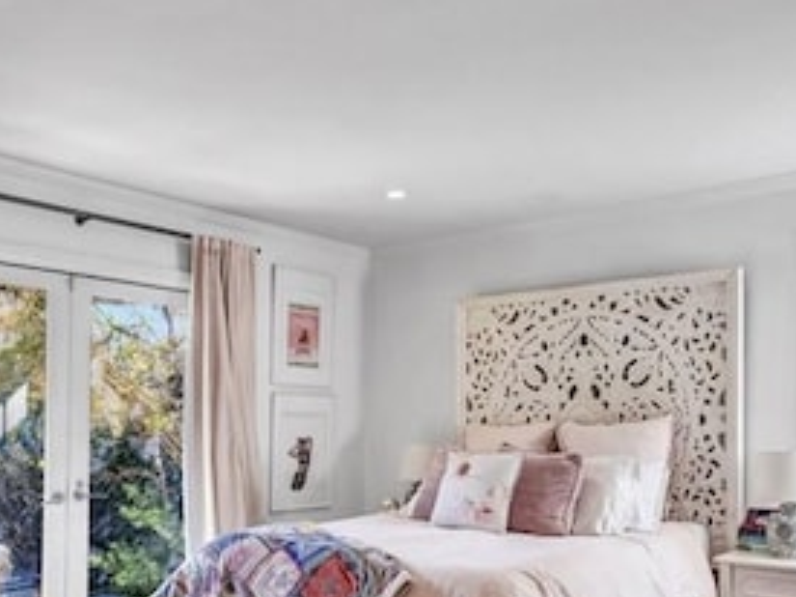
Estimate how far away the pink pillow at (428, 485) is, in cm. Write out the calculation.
Opposite edges: (439, 450), (417, 520)
True size: about 37.3 cm
Apparent size = sqrt((439 - 417)^2 + (520 - 450)^2) = 73 px
Focal length: about 860 px
Distance = focal length * true size / apparent size = 860 * 37.3 / 73 = 439.4 cm
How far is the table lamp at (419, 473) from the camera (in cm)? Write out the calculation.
Opposite edges: (436, 446), (402, 499)
True size: about 36.9 cm
Apparent size = sqrt((436 - 402)^2 + (499 - 446)^2) = 63 px
Distance = focal length * true size / apparent size = 860 * 36.9 / 63 = 503.7 cm
